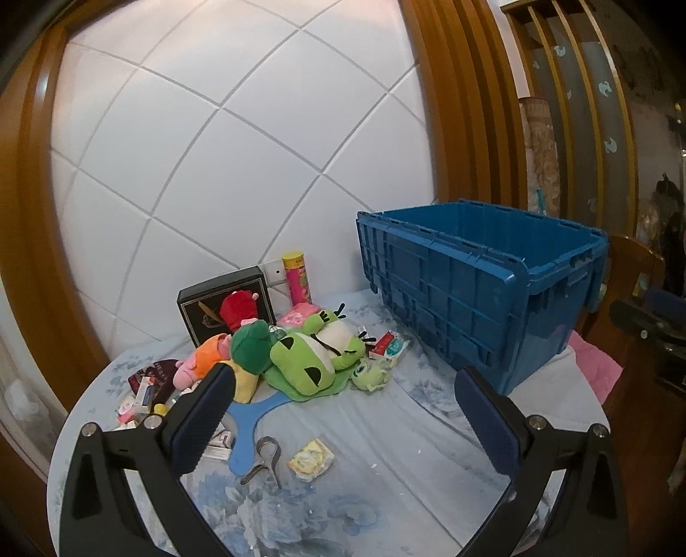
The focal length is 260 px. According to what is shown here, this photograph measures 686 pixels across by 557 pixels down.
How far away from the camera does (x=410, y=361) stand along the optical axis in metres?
0.587

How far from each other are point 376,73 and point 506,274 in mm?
895

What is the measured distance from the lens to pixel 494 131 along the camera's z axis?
2.543 feet

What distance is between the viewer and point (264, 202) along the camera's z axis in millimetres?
797

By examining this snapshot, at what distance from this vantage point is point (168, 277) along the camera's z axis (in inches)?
30.34

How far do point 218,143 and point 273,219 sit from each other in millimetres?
326

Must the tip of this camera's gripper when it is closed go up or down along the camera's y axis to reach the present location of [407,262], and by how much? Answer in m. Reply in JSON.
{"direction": "up", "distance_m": 0.091}

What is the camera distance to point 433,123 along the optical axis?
0.791 meters

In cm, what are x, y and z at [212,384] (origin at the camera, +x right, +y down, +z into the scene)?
(-5.1, 3.7, 9.0)

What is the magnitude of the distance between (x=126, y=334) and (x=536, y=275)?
3.998ft

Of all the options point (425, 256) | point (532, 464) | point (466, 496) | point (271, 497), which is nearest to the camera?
point (532, 464)

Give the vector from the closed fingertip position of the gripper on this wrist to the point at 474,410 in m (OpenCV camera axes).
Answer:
(0.053, 0.013, -0.043)

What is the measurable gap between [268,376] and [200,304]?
31.2cm

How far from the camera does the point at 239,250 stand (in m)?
0.827

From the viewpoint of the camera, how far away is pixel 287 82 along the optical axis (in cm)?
65.7

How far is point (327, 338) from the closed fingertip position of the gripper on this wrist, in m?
0.439

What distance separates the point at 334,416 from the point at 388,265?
0.357m

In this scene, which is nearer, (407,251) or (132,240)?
(407,251)

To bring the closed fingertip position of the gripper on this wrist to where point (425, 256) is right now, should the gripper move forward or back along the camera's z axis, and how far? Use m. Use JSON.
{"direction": "forward", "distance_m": 0.320}

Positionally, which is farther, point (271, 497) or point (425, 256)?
point (425, 256)

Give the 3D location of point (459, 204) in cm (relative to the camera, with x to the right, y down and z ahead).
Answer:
(41.4, -30.3, 82.6)

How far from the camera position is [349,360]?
1.776ft

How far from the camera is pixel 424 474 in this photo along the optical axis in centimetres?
32.8

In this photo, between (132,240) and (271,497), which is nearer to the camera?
(271,497)

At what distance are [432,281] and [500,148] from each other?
0.817m

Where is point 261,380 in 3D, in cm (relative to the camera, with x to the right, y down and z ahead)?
(-19.4, 21.6, 58.8)

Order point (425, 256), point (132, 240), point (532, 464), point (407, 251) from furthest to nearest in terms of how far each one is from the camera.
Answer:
1. point (132, 240)
2. point (407, 251)
3. point (425, 256)
4. point (532, 464)
